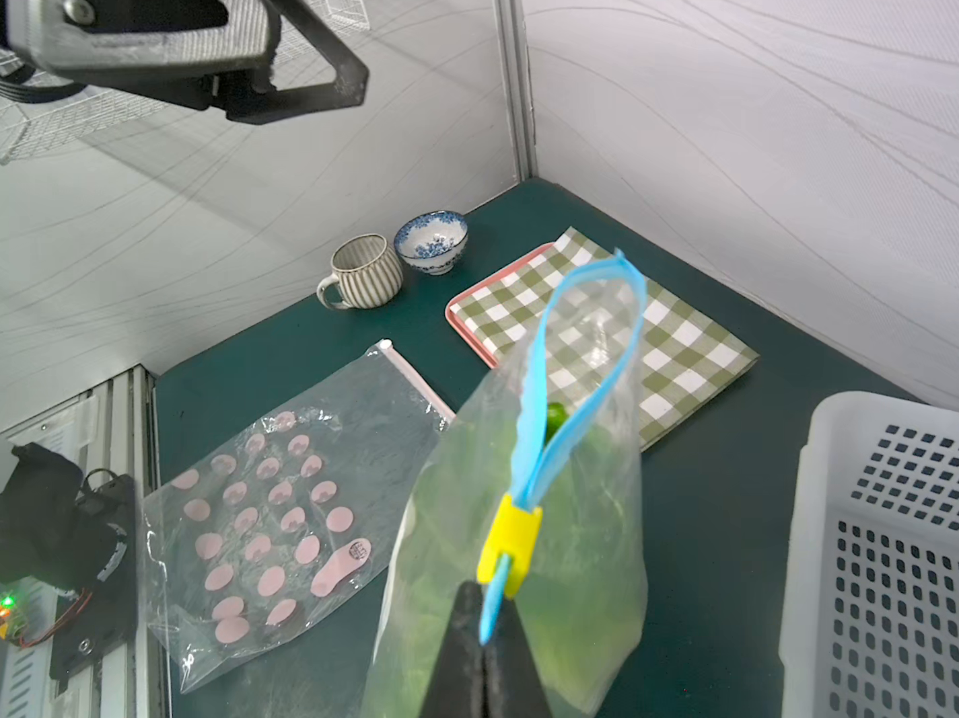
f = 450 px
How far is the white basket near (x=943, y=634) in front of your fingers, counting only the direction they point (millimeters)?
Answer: Around 148 mm forward.
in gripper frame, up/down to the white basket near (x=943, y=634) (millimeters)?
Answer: Jog 230 mm down.
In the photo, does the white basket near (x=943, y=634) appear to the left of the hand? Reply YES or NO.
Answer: NO.
